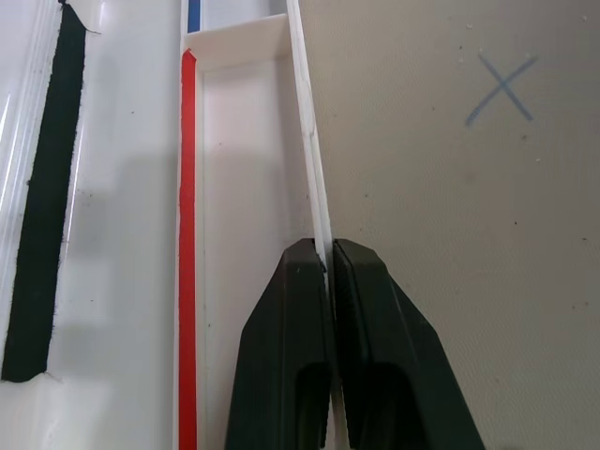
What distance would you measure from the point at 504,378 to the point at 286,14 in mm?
124

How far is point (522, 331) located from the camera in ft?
0.294

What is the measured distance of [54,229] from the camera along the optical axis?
113mm

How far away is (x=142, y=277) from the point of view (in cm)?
10.9

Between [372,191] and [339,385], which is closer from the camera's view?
[339,385]

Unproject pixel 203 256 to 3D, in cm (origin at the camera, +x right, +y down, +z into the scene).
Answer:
(-2.8, 0.9, 11.0)

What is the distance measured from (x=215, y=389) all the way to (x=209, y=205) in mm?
53

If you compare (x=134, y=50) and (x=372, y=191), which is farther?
(x=134, y=50)

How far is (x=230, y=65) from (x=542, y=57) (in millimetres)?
101

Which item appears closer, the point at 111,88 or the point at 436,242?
the point at 436,242

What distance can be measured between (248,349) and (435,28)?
117mm

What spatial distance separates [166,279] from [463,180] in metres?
0.090

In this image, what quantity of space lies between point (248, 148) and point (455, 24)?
0.259 feet

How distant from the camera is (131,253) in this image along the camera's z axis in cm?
11.2

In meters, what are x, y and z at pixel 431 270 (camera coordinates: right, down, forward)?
(0.035, 0.012, 0.097)

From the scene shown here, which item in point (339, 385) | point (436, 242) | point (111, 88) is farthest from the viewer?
point (111, 88)

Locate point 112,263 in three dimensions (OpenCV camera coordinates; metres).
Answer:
(-0.057, 0.011, 0.112)

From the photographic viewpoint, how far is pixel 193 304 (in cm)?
10.4

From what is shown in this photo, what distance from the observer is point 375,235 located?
0.101m

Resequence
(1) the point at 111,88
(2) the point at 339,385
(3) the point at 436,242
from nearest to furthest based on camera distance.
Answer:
(2) the point at 339,385, (3) the point at 436,242, (1) the point at 111,88

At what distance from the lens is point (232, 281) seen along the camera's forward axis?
106 mm

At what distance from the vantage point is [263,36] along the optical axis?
0.126 m

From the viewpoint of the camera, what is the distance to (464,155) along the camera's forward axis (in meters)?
0.106
